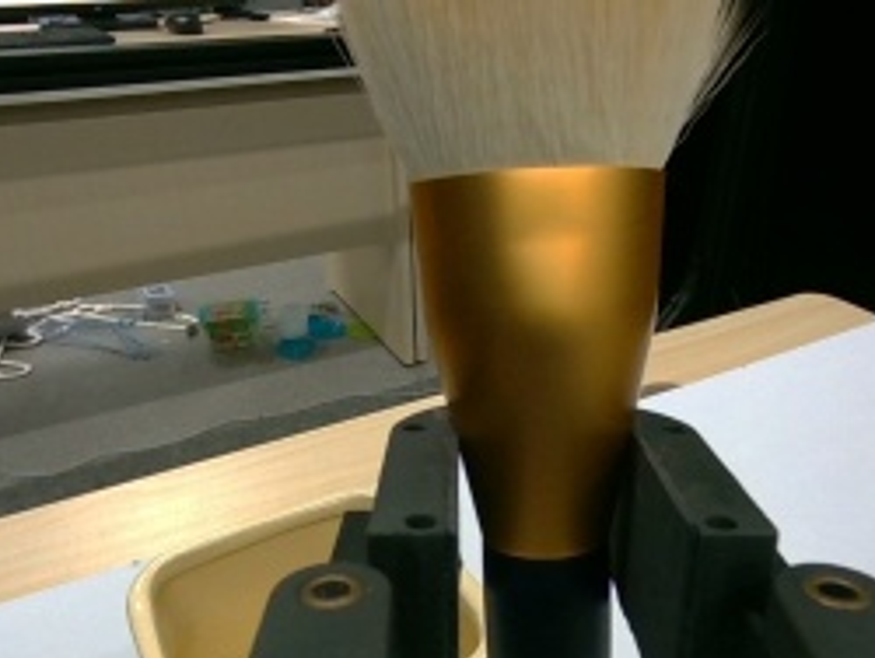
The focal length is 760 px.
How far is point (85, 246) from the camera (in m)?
1.404
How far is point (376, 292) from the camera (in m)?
1.908
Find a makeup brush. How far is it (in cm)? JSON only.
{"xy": [540, 96], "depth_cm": 7.1}
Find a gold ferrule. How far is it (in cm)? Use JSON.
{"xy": [533, 236], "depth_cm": 7.4}
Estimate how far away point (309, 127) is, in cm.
150.7
